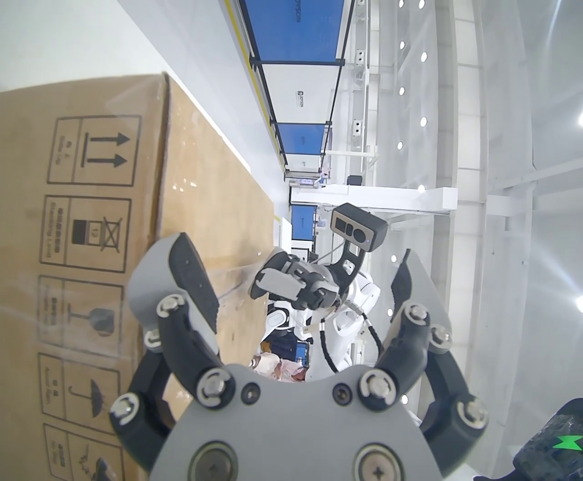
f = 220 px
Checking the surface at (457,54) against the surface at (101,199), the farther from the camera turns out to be the surface at (457,54).
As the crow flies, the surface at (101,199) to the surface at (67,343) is 0.07 metres.
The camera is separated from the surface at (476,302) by 4.42 metres.
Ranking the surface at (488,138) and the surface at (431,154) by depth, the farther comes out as the surface at (431,154).
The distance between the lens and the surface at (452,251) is 4.54 metres.
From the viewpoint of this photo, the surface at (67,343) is 0.09 metres away.
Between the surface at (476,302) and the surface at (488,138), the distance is 3.45 metres.
